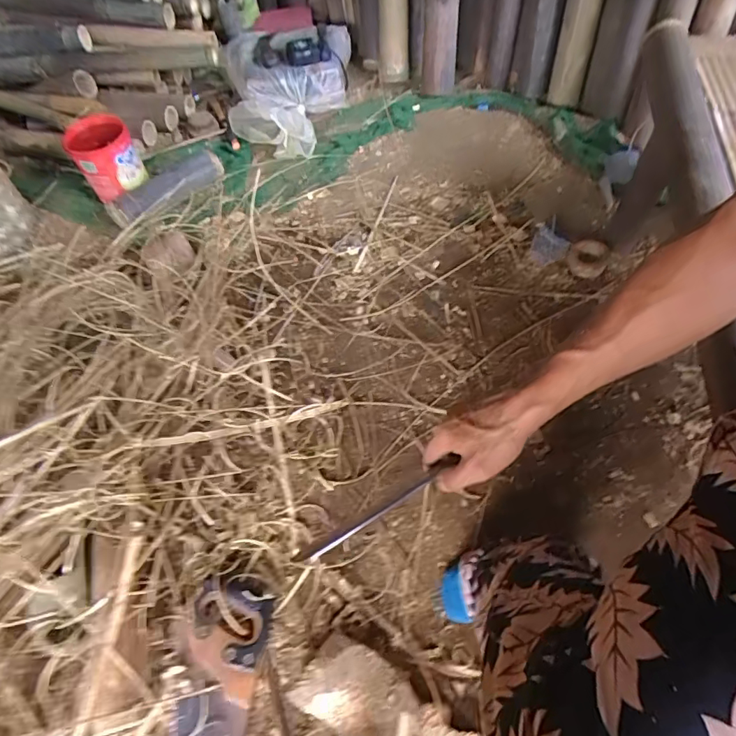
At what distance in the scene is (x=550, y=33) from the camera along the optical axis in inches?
48.79

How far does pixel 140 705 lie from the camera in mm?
663

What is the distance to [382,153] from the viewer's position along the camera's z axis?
1265 millimetres

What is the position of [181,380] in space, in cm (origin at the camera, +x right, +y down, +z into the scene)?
(-33.1, 2.2, 87.7)

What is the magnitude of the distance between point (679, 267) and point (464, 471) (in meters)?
0.239

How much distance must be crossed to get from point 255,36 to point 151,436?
1105 millimetres

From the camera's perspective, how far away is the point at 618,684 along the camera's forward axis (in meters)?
0.282

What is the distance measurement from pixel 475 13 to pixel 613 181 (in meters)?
0.636

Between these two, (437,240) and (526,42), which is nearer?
(437,240)

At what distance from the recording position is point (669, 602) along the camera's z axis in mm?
303

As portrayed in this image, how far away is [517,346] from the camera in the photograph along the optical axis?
0.955 m

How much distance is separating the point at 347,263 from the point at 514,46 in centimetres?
83.4

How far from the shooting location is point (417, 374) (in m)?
0.933

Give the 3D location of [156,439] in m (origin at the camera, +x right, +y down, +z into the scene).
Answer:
(-0.346, 0.117, 0.810)

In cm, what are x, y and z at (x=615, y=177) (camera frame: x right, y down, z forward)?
(56.8, -43.7, 113.7)

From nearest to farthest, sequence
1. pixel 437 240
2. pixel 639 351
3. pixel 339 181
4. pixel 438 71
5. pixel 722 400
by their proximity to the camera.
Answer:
pixel 639 351, pixel 722 400, pixel 437 240, pixel 339 181, pixel 438 71

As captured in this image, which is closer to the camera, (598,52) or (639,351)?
(639,351)

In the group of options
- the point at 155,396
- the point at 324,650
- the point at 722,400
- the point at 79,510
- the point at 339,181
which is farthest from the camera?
the point at 339,181

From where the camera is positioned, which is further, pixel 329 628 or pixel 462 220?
pixel 462 220

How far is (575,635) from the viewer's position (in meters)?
0.341

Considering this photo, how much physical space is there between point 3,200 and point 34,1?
1.792ft

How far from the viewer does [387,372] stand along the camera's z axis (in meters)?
0.934

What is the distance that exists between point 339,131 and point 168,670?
4.005 ft
